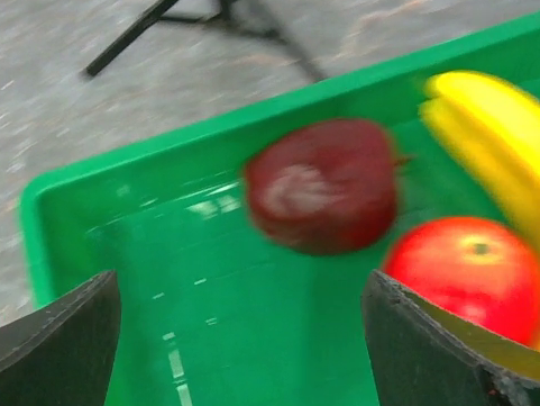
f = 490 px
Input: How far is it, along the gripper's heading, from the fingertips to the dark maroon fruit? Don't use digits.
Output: eighty-six millimetres
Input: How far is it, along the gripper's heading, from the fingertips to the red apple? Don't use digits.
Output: thirty-five millimetres
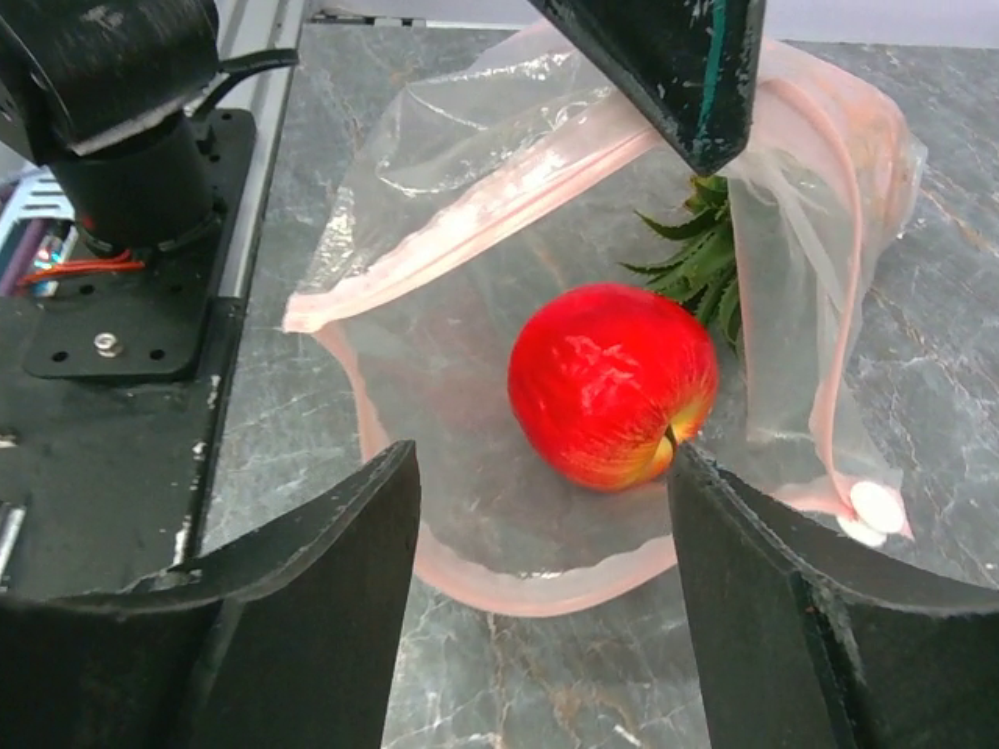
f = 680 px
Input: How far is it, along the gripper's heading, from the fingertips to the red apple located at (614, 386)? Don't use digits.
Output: sixty-two millimetres
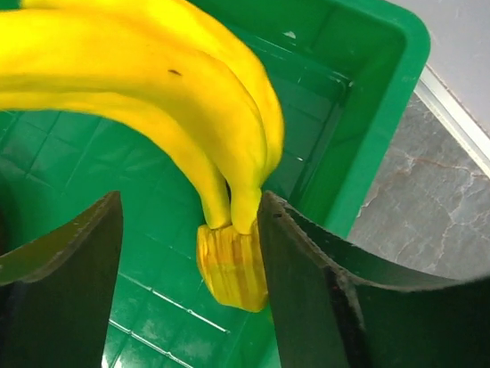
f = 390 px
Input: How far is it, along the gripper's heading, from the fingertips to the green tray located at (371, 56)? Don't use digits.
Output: ninety-two millimetres
